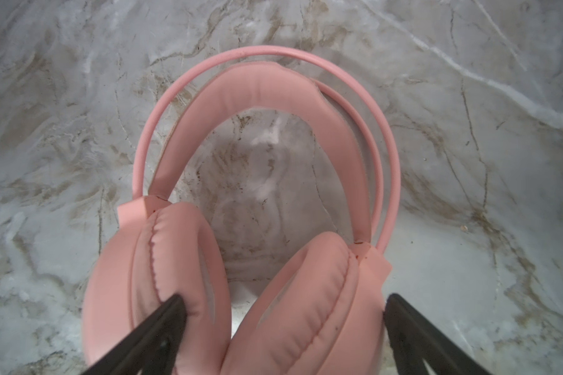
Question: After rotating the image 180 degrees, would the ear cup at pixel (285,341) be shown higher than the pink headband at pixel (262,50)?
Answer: yes

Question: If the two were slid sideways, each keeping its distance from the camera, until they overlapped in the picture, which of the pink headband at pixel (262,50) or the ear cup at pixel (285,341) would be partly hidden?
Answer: the pink headband

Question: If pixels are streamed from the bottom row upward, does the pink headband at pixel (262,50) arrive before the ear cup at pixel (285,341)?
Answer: no

